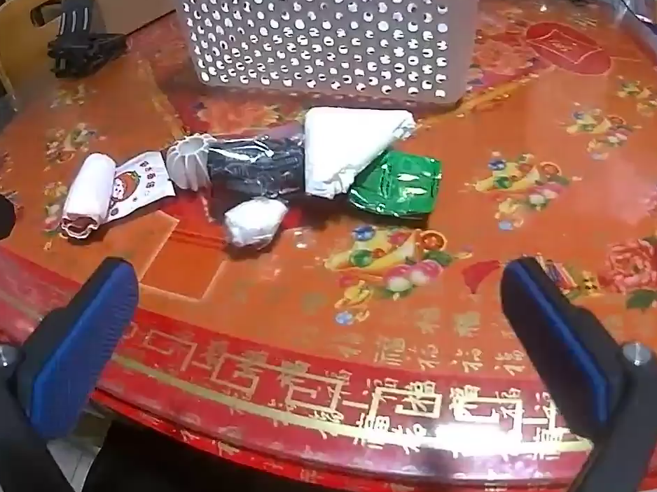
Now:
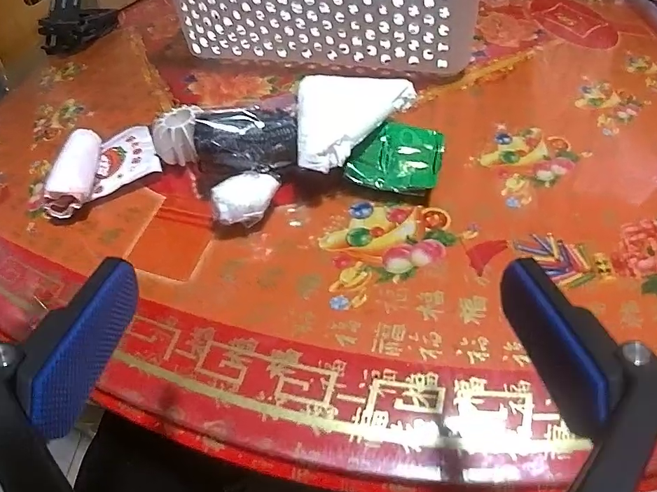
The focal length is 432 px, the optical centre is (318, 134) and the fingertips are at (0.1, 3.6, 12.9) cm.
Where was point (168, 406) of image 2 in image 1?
[184, 413]
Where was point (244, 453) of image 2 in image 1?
[257, 455]
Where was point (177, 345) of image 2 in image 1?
[193, 357]
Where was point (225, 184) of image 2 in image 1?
[237, 209]
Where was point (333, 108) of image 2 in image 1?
[337, 138]
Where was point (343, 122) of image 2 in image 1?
[347, 151]
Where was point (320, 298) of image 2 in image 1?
[326, 314]
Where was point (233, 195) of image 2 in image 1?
[244, 220]
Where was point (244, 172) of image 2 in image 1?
[254, 198]
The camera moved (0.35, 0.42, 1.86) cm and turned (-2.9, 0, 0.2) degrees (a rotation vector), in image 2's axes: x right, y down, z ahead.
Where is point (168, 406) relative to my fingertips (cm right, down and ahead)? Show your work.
Same point in image 1: (184, 413)
Lens distortion: too large to triangulate
Depth ≈ 15.6 cm
Right of the camera ≈ -6.7 cm
Down from the camera ≈ 12.2 cm
Offset = (right, down, depth) - fingertips = (-6.7, 12.2, 15.6) - (0.1, 3.6, 12.9) = (-6.8, 8.6, 2.7) cm
Between the fingers? no
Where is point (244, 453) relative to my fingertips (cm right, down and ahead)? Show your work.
Same point in image 1: (257, 455)
Lens distortion: too large to triangulate
Depth ≈ 14.4 cm
Right of the camera ≈ -3.1 cm
Down from the camera ≈ 13.5 cm
Offset = (right, down, depth) - fingertips = (-3.1, 13.5, 14.4) - (0.1, 3.6, 12.9) = (-3.2, 9.9, 1.5) cm
Between the fingers? no
